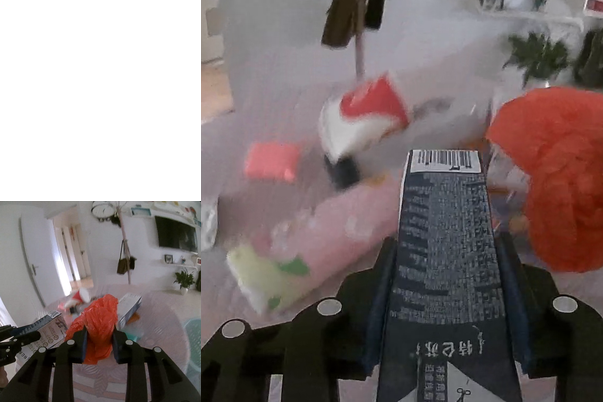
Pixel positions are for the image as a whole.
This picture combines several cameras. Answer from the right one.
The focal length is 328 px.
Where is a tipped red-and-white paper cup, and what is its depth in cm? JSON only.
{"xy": [365, 123], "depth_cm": 24.9}
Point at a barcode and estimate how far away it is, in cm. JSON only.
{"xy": [446, 162], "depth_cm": 15.8}
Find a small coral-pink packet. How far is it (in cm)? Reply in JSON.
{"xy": [273, 160], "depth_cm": 27.8}
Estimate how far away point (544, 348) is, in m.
0.066
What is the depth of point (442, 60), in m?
1.962
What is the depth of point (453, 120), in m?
0.322
